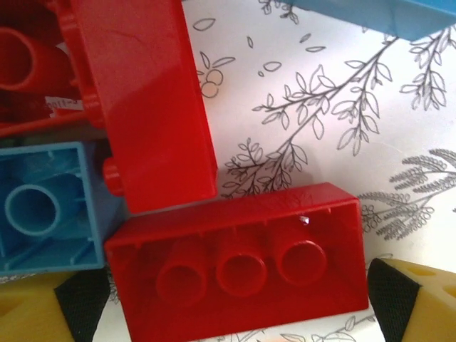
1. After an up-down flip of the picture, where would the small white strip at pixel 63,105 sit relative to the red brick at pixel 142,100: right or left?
Left
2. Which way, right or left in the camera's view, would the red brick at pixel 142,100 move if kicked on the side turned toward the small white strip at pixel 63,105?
Right
